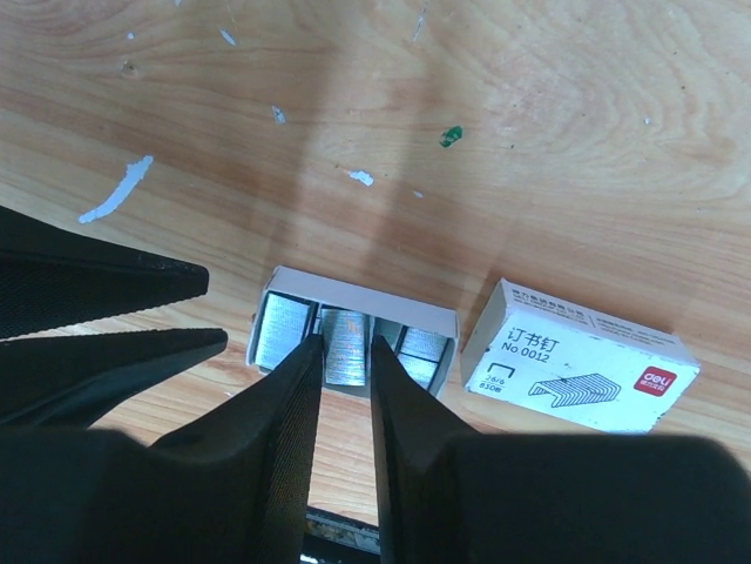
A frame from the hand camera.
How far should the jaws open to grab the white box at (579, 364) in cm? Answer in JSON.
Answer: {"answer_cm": 3.2}
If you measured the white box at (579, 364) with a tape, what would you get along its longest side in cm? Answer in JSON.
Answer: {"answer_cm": 5.7}
